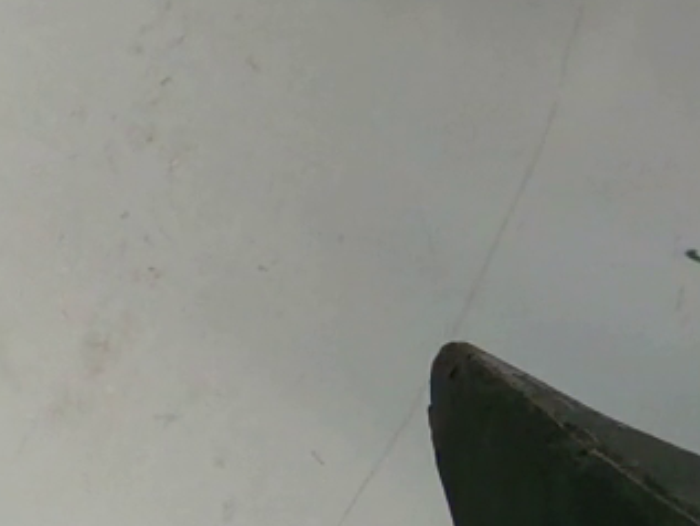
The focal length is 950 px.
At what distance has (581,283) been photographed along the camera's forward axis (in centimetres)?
38.2

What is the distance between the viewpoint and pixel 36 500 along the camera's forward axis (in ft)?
1.138

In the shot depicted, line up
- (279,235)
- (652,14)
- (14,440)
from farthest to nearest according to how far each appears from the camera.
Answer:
(652,14), (279,235), (14,440)

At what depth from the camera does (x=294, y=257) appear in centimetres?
38.0

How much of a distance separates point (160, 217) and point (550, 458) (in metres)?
0.292

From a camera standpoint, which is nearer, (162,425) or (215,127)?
(162,425)

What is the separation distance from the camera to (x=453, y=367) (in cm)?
14.4

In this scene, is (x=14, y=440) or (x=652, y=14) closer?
(x=14, y=440)

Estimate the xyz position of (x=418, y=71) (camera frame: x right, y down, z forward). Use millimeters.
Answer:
(26, -79, 405)

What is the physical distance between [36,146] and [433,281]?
0.173 metres

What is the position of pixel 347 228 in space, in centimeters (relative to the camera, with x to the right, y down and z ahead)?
(-0.3, -1.4, 38.4)

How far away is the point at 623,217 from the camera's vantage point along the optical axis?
0.390 metres

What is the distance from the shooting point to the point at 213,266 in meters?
0.377

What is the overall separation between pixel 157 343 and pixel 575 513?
0.917 ft

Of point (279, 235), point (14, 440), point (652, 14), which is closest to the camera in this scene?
point (14, 440)

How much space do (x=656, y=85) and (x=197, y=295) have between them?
200mm

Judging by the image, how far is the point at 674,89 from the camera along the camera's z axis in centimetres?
40.7

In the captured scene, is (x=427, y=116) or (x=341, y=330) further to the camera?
(x=427, y=116)

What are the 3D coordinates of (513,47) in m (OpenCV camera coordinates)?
(0.064, -0.088, 0.410)

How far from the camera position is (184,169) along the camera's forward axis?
388mm

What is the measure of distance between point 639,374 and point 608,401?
0.050 ft

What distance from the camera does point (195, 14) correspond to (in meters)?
0.409

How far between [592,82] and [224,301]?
17.2 cm
